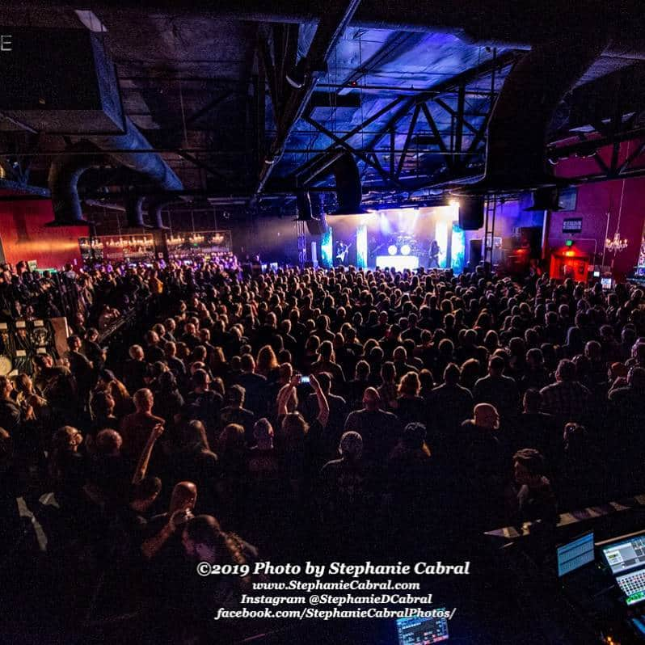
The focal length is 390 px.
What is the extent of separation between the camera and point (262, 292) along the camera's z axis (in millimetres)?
10891

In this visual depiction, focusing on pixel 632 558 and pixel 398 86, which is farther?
pixel 398 86

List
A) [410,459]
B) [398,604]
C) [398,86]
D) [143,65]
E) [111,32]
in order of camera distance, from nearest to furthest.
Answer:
1. [398,604]
2. [410,459]
3. [111,32]
4. [143,65]
5. [398,86]

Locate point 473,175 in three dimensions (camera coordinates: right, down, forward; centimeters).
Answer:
(268, -261, 700)

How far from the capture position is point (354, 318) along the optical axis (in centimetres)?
701

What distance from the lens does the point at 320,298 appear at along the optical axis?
378 inches

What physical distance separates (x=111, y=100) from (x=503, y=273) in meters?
14.9

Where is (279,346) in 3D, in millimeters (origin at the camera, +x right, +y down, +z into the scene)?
(-655, 361, 5957)

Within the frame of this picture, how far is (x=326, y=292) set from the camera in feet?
31.9

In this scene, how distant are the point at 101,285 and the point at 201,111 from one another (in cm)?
822

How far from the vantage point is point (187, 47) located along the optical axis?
4.23 m

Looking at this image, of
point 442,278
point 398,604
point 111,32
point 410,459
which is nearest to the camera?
point 398,604

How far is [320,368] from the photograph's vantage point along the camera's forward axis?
482 cm

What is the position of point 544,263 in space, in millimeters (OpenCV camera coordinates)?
(8218, -2171, 14570)

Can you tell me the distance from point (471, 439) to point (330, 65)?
15.1ft

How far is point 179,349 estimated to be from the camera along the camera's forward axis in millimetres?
5707

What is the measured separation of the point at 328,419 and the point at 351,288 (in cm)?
728

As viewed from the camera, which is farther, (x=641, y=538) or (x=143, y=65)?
(x=143, y=65)

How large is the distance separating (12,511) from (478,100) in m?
8.68

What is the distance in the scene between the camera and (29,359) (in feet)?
25.1

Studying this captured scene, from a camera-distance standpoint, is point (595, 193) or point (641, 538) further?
point (595, 193)

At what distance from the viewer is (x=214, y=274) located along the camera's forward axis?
14.1 metres

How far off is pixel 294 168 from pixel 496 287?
7189mm
